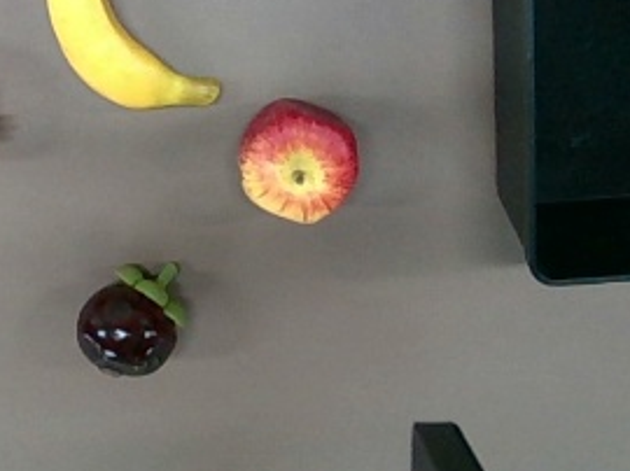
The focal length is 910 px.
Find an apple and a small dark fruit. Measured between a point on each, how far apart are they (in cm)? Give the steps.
Apple: pixel (297, 155), depth ~ 50.0 cm
Small dark fruit: pixel (131, 322), depth ~ 53.6 cm
Gap across the image ~ 13.9 cm
Depth gap = 53.6 - 50.0 = 3.6 cm
Straight-line distance = sqrt(gap across the image**2 + depth gap**2) = sqrt(13.9**2 + 3.6**2) = 14.4 cm
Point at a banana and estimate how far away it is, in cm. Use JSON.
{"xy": [110, 59], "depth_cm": 51.9}
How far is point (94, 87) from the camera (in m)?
0.528
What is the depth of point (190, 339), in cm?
59.3
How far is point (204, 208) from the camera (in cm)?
57.2
